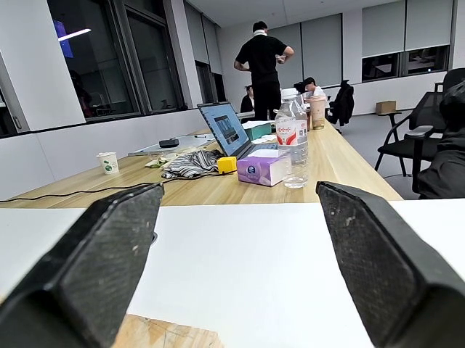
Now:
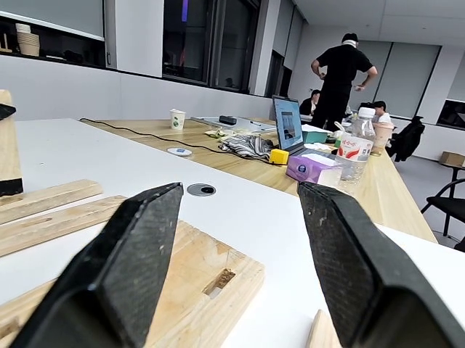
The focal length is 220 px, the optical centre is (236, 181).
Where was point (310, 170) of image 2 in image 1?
[259, 169]
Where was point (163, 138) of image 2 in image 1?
[93, 190]
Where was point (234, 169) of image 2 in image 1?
[181, 196]
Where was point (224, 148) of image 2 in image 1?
[167, 176]
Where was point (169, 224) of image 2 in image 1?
on the gripper
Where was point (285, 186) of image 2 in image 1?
[240, 195]
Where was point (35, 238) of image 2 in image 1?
out of view
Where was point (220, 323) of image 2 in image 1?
out of view
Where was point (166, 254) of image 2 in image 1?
on the gripper
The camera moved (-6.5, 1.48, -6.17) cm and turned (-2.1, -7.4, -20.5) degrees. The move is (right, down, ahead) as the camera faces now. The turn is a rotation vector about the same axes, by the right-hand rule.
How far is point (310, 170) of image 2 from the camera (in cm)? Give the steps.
Same point in image 1: (259, 169)
Lens distortion: small
Corrected for the turn = (259, 169) rotated by (2.1, 7.4, 20.5) degrees = (292, 175)
Shift in x = 292 − 310 = -18 px
Pixels from centre = 292 − 236 = 56 px
Depth = (focal length × move right − pixels from centre × move ahead) / shift = (220 × (-6.5) − 56 × (-6.17)) / (-18) = (-1430 − (-345.52)) / (-18) = -1084.48 / (-18) = 60.2 cm
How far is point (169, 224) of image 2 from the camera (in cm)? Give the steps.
Same point in image 1: it moves with the camera, so can't triangulate
Estimated depth ≈ 8.7 cm
